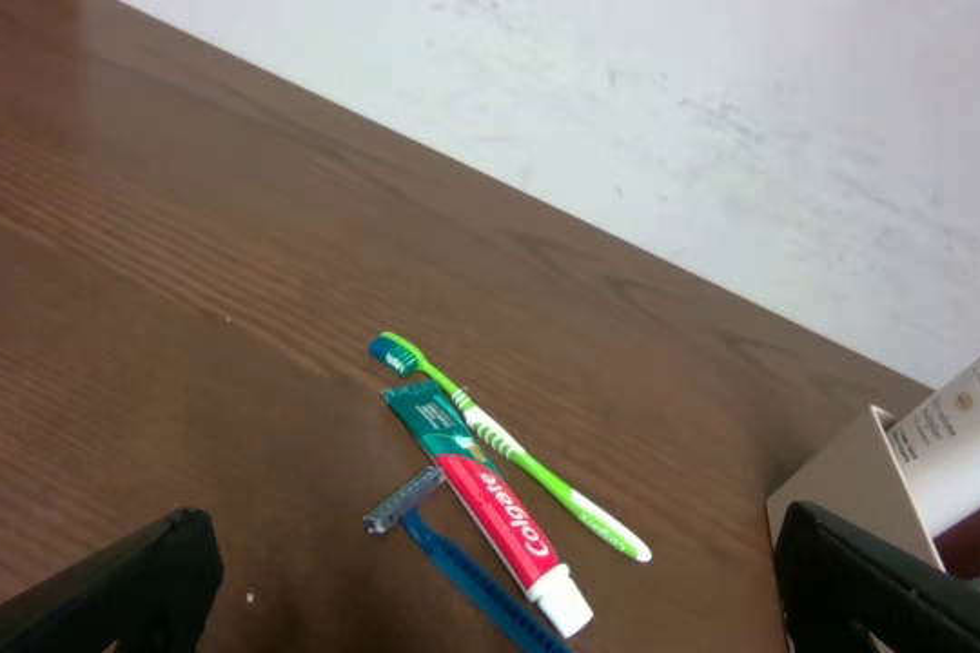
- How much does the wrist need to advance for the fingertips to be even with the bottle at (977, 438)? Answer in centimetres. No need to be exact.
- ~14 centimetres
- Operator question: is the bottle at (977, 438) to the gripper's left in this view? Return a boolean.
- false
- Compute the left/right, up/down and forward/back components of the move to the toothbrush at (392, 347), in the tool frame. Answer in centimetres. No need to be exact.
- 5 centimetres left, 8 centimetres down, 22 centimetres forward
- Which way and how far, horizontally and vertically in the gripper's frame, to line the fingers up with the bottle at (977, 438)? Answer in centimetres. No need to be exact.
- 22 centimetres right, 8 centimetres down
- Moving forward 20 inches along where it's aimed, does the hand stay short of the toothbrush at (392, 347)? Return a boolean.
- false
